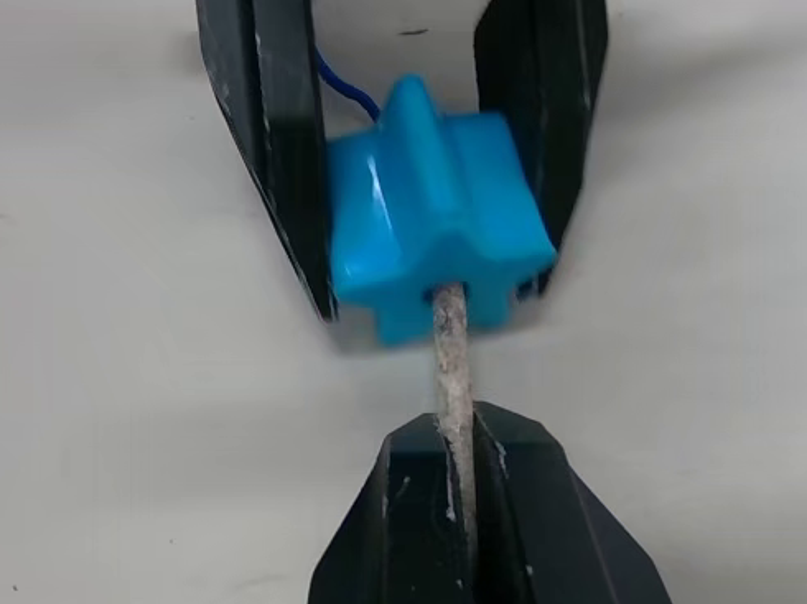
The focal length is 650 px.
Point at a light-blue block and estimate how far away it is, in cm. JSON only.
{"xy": [432, 198], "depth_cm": 9.6}
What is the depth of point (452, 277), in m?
0.102
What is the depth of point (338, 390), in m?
0.116
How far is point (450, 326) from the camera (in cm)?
10.0
